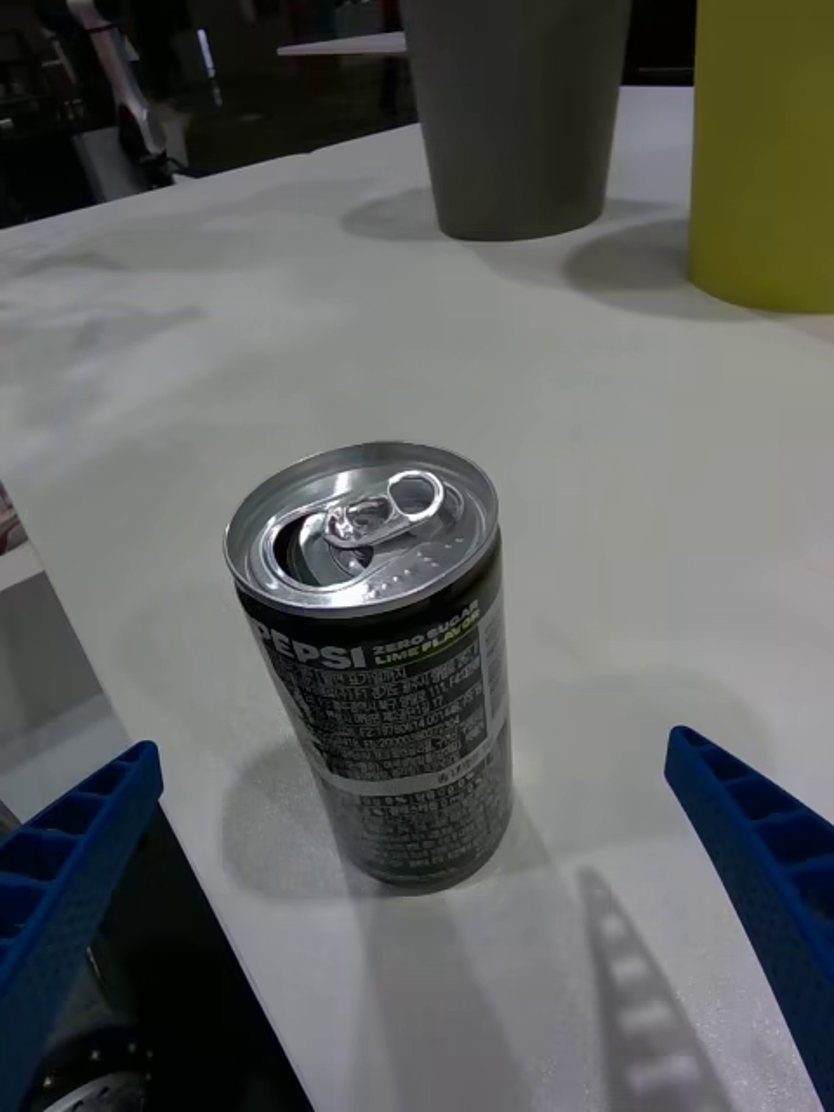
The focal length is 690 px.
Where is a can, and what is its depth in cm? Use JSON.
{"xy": [377, 608], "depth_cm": 11.1}
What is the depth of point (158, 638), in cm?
25.8
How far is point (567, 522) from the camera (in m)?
0.286
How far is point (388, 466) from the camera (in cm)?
14.1
